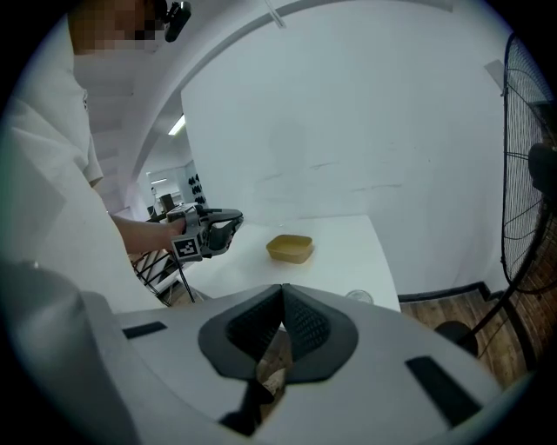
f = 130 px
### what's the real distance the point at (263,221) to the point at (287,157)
17.6 inches

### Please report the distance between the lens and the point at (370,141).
18.9 inches

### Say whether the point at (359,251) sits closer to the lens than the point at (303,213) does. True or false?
true

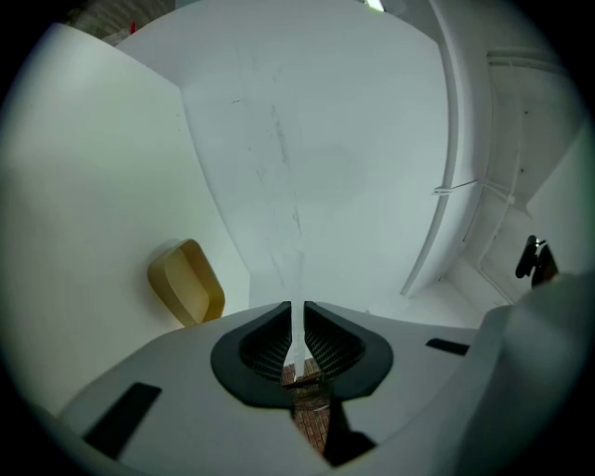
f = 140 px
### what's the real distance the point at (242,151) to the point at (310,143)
8.8 inches

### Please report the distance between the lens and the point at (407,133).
17.7 inches

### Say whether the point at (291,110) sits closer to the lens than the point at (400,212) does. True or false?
true

